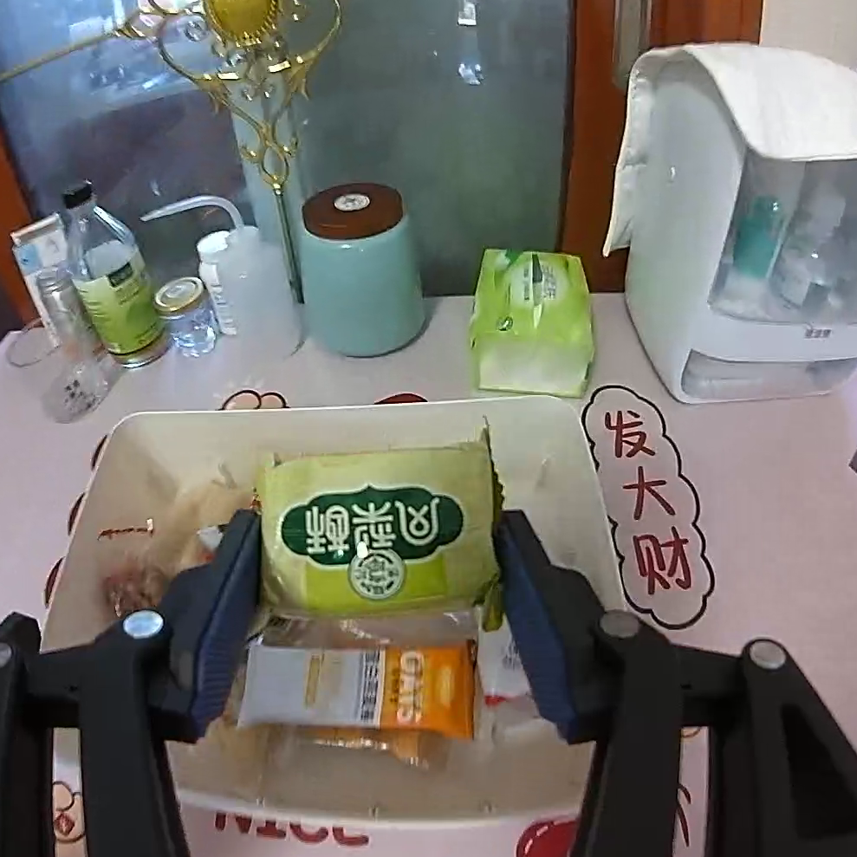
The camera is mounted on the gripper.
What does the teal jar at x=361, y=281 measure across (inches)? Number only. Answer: 4.1
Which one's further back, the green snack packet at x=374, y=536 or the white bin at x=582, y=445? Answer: white bin
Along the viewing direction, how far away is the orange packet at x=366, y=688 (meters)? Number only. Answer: 0.230
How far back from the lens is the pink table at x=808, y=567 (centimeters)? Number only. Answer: 28.6
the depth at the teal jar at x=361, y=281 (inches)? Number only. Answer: 17.1
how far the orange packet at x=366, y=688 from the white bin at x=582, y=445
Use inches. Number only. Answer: 7.2
